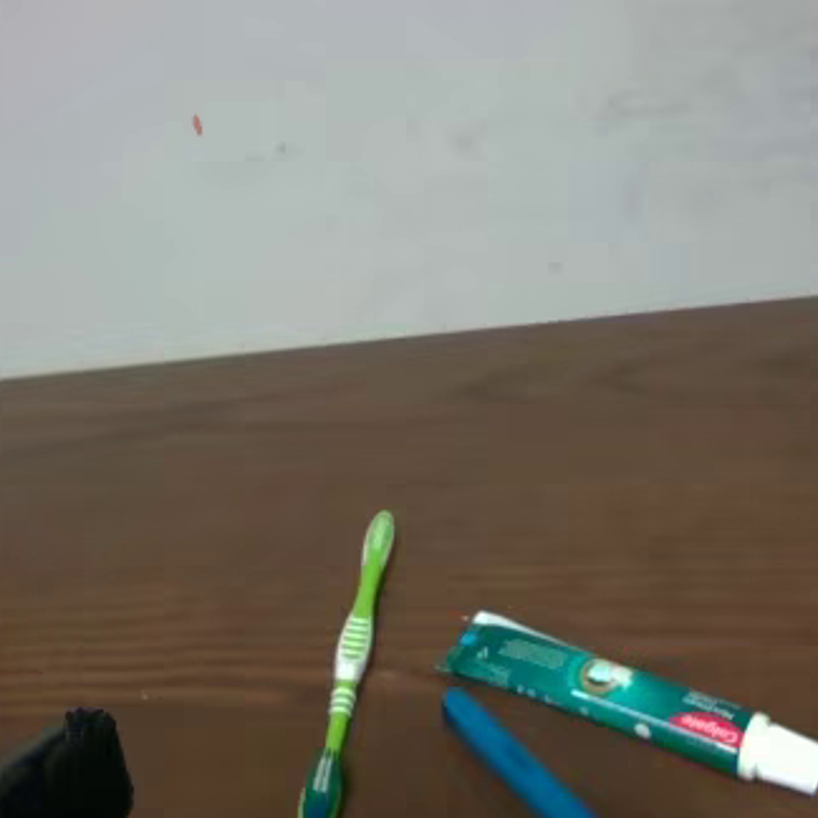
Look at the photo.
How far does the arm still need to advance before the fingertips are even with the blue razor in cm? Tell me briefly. 13.6 cm or so.
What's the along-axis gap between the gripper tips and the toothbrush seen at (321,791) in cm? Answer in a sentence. I'd say 12.6 cm.
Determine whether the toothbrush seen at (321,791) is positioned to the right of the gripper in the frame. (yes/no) no
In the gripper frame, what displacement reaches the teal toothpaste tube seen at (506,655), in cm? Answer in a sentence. Move 0.5 cm to the right, 13.6 cm down and 17.9 cm forward.
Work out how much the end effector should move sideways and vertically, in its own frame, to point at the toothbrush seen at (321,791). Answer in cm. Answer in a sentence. To center the toothbrush seen at (321,791) on the tool axis, the gripper moves 5.7 cm to the left and 15.0 cm down.
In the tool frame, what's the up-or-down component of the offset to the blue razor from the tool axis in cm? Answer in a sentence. Go 13.9 cm down.
